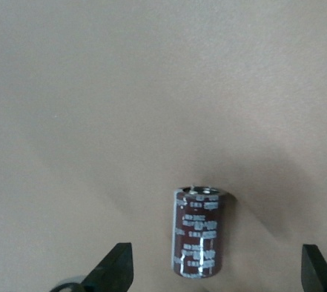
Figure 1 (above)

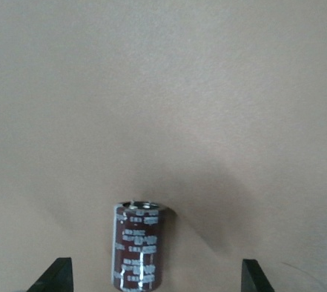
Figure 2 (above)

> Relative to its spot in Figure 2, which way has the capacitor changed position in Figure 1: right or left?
right
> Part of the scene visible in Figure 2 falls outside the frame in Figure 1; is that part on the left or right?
right
